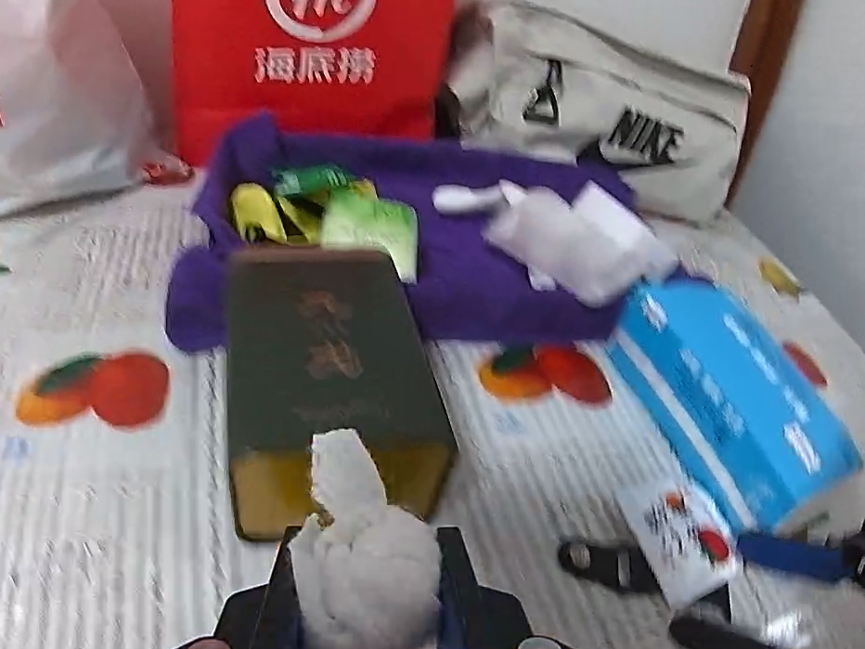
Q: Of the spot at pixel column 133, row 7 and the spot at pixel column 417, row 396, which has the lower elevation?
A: The one that's lower is the spot at pixel column 417, row 396.
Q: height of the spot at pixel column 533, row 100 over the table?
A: Measured up from the table, the spot at pixel column 533, row 100 is at 8.5 cm.
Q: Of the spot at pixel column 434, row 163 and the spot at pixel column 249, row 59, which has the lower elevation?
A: The one that's lower is the spot at pixel column 434, row 163.
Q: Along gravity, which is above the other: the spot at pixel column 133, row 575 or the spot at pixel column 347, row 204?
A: The one that's higher is the spot at pixel column 347, row 204.
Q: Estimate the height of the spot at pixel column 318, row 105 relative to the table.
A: Relative to the table, the height of the spot at pixel column 318, row 105 is 5.5 cm.
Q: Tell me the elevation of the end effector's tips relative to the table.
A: To bring its tips level with the table, the hand must descend 8.8 cm.
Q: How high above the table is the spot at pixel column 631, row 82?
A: Relative to the table, the height of the spot at pixel column 631, row 82 is 12.5 cm.
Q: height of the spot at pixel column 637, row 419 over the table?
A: Relative to the table, the height of the spot at pixel column 637, row 419 is 0.0 cm.
